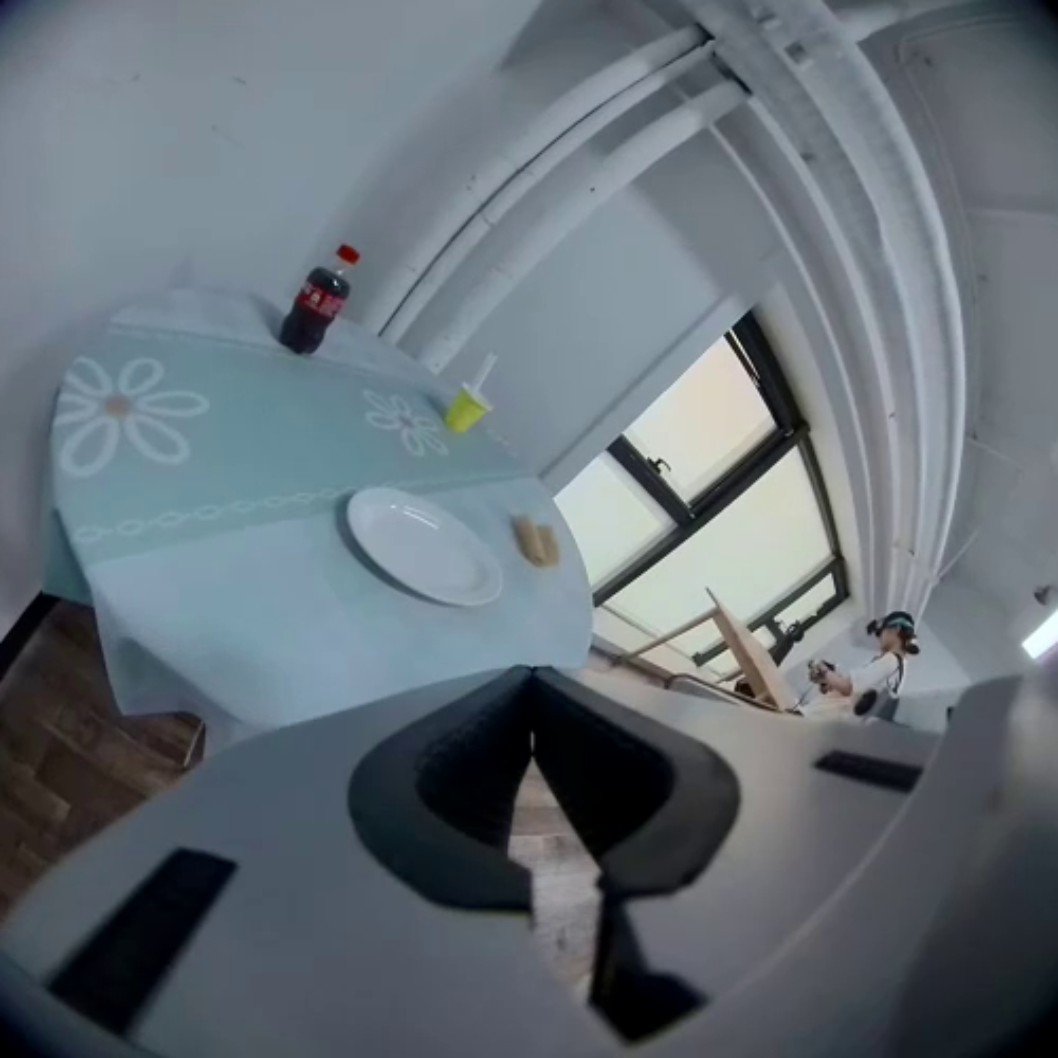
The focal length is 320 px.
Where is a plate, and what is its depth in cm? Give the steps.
Pixel: (422, 546)
Edges: (347, 500), (498, 595)
Apparent size = sqrt((498 - 347)^2 + (595 - 500)^2) = 178 px
Real size ≈ 17.3 cm
Depth = focal length * real size / apparent size = 320 * 17.3 / 178 = 31.1 cm
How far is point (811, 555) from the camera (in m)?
2.129
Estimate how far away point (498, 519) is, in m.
0.478
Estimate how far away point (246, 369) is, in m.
0.274
